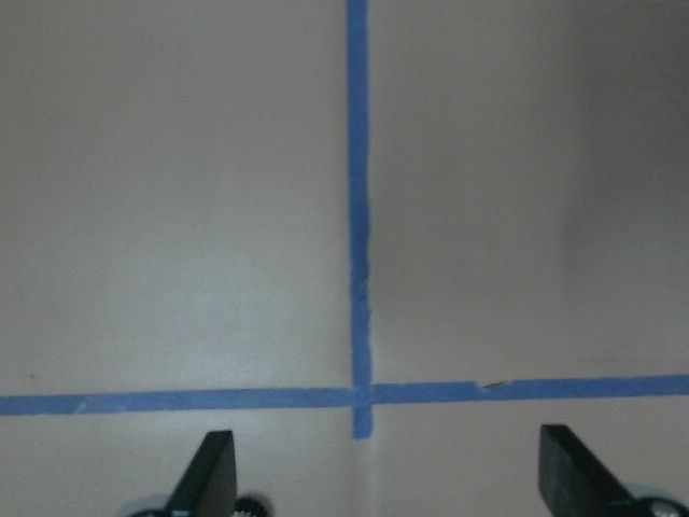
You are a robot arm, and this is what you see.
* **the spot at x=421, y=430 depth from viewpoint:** 29.3cm.
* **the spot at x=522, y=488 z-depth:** 29.5cm.
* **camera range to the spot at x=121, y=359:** 29.7cm.
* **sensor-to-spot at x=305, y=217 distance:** 28.4cm.
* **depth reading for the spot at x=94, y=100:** 28.3cm.
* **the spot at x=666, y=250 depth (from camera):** 27.8cm.
